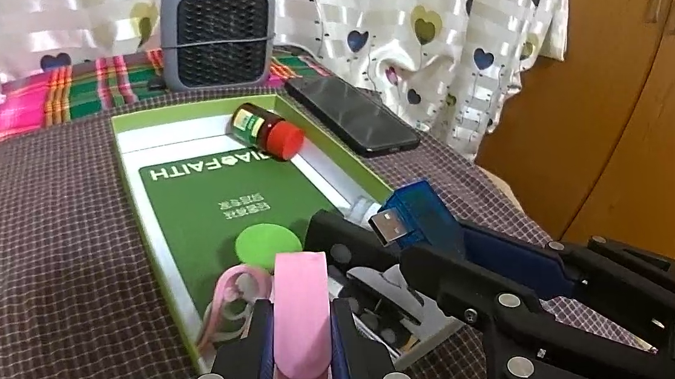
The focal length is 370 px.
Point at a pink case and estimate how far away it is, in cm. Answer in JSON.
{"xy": [299, 318], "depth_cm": 10.3}
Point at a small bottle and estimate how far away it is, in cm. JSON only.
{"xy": [269, 130], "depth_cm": 27.8}
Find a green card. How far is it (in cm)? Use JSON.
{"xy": [226, 215], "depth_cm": 23.6}
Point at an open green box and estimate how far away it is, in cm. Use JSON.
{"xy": [154, 220], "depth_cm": 22.1}
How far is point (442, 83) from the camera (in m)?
0.684
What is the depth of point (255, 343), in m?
0.091
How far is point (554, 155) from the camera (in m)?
0.745
